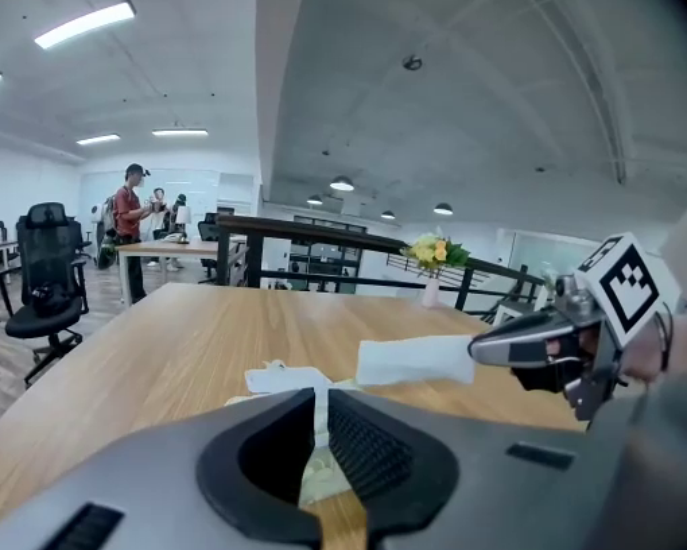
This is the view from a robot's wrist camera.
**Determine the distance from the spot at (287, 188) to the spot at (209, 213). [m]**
4.16

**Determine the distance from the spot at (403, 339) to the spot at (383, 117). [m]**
4.07

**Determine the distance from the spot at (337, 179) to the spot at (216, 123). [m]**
3.02

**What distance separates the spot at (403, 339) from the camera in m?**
0.49

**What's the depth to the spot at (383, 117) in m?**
3.20

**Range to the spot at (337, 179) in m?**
4.00

